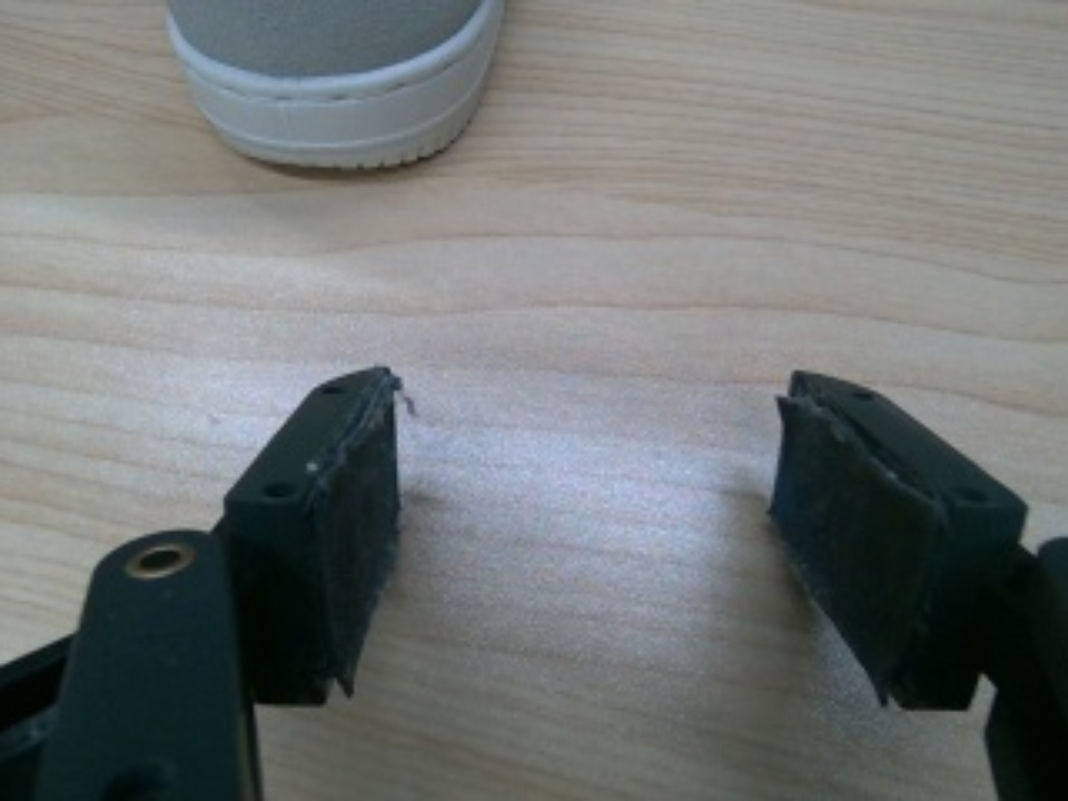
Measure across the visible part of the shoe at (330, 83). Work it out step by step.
Real size ≈ 5.2 cm
Edges: (191, 83), (485, 83)
Size in the image = 485 - 191 = 294 px
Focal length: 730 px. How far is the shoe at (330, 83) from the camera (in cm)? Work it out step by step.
Distance from the camera = focal length · real size / size in the image = 730 · 5.2 / 294 = 12.9 cm
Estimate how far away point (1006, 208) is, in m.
0.139
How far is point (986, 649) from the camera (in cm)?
6.6
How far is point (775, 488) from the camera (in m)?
0.104
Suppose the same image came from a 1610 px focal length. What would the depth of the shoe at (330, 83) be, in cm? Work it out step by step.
Distance from the camera = focal length · real size / size in the image = 1610 · 5.2 / 294 = 28.5 cm
